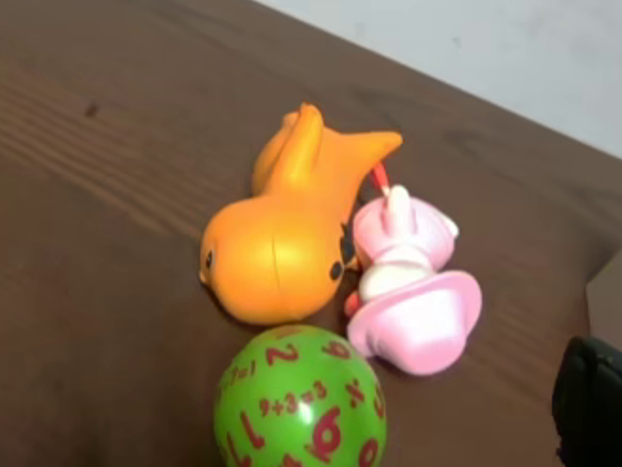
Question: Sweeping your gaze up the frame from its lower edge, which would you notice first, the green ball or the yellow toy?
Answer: the green ball

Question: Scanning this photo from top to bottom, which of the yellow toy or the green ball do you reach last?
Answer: the green ball

